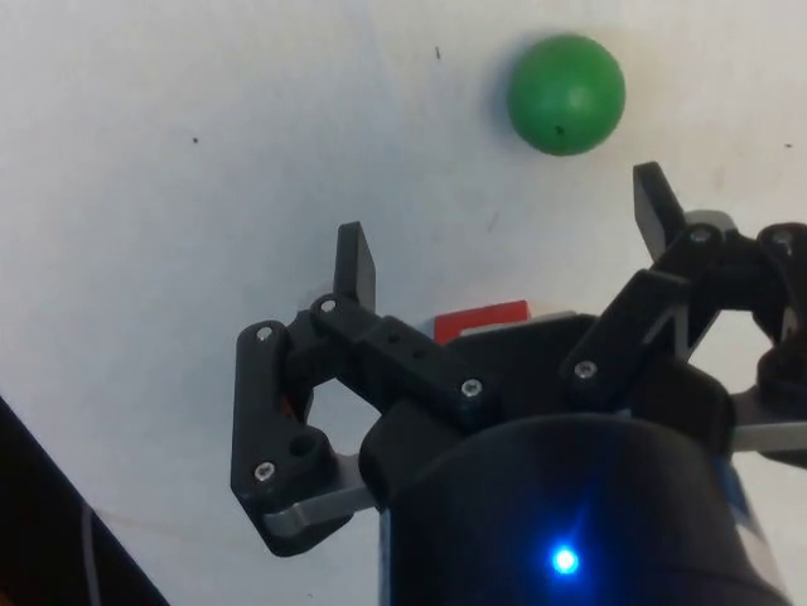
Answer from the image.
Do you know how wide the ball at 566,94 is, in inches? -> 1.7 inches.
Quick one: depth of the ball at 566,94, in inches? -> 10.7 inches.
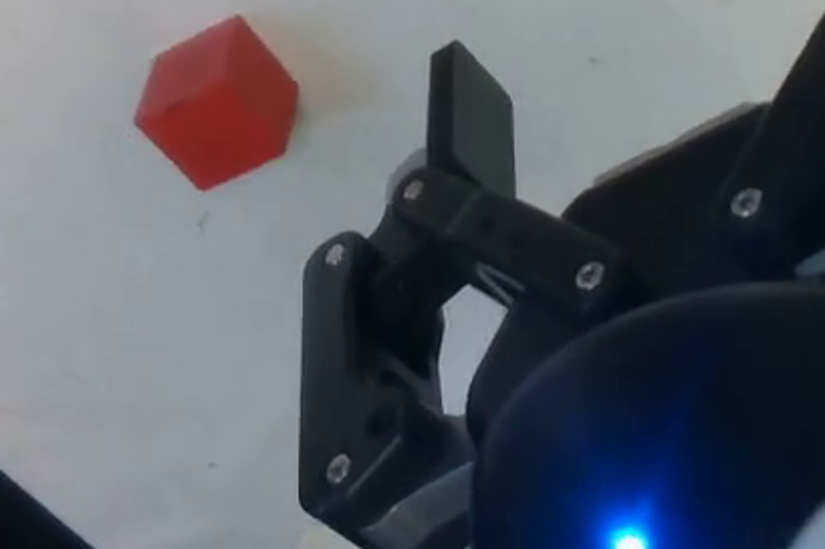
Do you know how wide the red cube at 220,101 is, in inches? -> 2.7 inches.
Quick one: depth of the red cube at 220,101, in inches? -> 21.1 inches.
